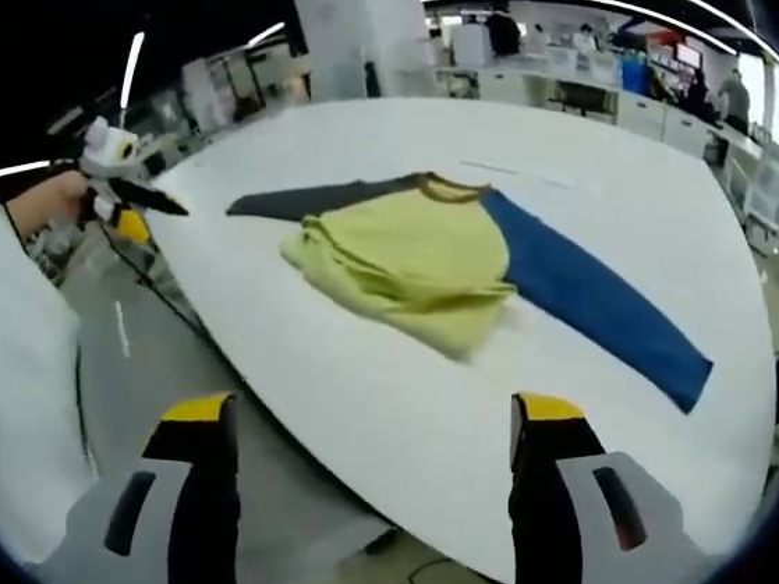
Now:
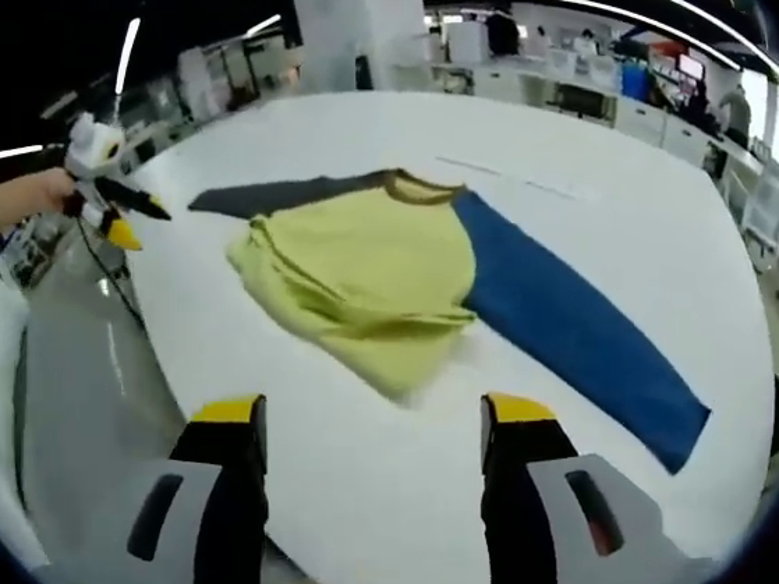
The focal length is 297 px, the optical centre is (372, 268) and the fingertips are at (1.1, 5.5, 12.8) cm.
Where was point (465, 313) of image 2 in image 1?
[507, 285]
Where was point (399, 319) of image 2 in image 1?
[453, 294]
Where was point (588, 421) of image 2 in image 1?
[611, 370]
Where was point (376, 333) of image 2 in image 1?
[435, 307]
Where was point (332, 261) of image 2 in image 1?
[387, 251]
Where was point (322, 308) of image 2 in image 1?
[385, 291]
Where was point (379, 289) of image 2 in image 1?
[431, 272]
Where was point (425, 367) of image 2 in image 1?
[479, 331]
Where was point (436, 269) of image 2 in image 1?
[475, 255]
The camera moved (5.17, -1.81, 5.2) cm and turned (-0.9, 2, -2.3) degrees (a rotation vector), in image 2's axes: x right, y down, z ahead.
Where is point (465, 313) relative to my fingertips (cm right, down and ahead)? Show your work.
In image 1: (507, 285)
Lens distortion: too large to triangulate
Depth by eye: about 23.8 cm
Right of the camera: about 7.8 cm
Down from the camera: about 3.7 cm
From the fingertips = (right, down, depth) - fingertips = (7.8, 3.7, 23.8) - (1.1, 5.5, 12.8) = (6.7, -1.8, 11.0) cm
Would the fingertips close on that exact spot? no
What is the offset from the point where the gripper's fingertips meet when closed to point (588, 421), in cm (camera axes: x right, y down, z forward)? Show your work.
In image 1: (611, 370)
Lens distortion: too large to triangulate
Depth by eye: about 17.0 cm
Right of the camera: about 17.8 cm
Down from the camera: about 12.6 cm
From the fingertips = (right, down, depth) - fingertips = (17.8, 12.6, 17.0) - (1.1, 5.5, 12.8) = (16.7, 7.1, 4.2) cm
Would the fingertips close on that exact spot? no
